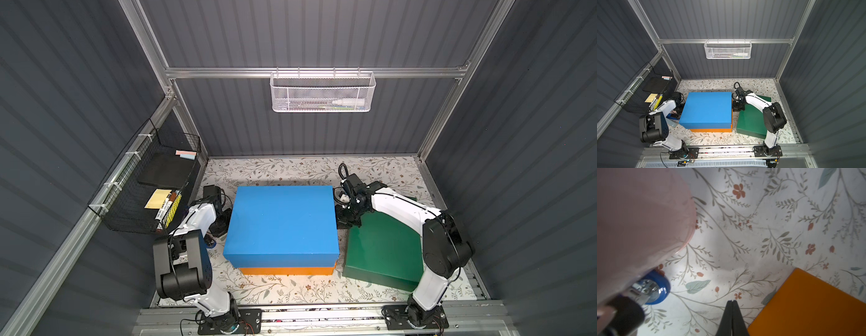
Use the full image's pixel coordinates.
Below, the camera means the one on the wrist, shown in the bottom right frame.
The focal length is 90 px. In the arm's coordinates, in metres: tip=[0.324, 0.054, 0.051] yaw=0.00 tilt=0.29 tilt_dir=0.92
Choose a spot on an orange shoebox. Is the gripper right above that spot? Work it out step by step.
Orange shoebox: pixel (815, 305)
Spot straight below the gripper: (726, 284)
Gap right in the image: about 0.090 m
Gap up in the image: about -0.007 m
Image right, in the arm's axes = (cos(yaw), sin(yaw)) = (cos(0.00), sin(0.00)) = (1.000, 0.000)
Image up, in the arm's axes = (-sin(yaw), cos(yaw)) = (0.000, 1.000)
Move = gap right * image right + gap up * image up = 0.090 * (1.000, 0.000) + (-0.007) * (0.000, 1.000) = (0.090, -0.007) m
New position = tip + move = (0.324, 0.054) + (0.090, -0.007) = (0.414, 0.047) m
Length of the move = sqrt(0.090^2 + (-0.007)^2) = 0.090 m
Lined up (within 0.02 m)? 0.090 >= 0.02, so no
